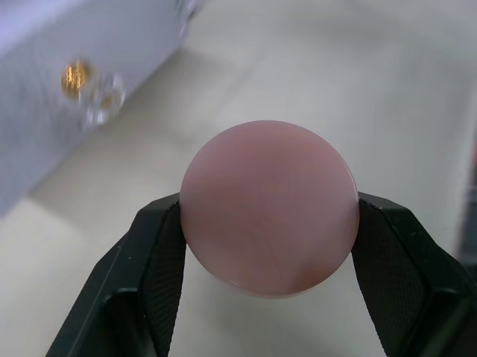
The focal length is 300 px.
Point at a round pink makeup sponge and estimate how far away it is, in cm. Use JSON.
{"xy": [270, 210], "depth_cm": 7.8}
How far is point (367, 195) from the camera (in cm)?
8.6
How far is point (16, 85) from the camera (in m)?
0.101
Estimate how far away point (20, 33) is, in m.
0.096
